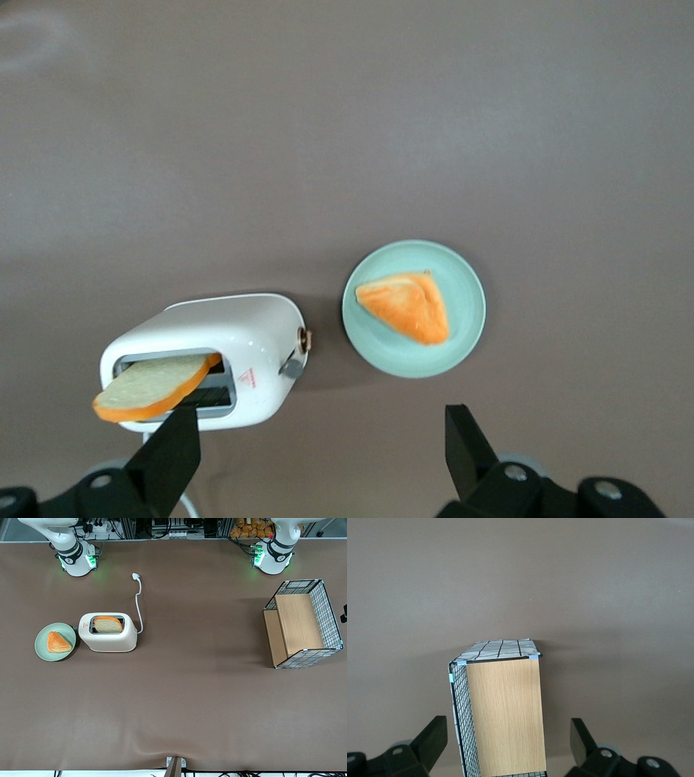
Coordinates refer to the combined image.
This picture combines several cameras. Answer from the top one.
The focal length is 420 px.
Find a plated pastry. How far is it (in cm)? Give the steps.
Pixel: (407, 307)
Edges: (393, 275), (411, 339)
Apparent size = √((411 - 393)² + (339 - 275)²) = 66 px
Real size ≈ 9.4 cm
Depth = focal length × real size / apparent size = 420 × 9.4 / 66 = 59.8 cm
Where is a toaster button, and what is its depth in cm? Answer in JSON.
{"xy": [291, 366], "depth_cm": 48.4}
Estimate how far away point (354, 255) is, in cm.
60.3
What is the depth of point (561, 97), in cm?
53.9
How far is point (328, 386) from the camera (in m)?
0.641
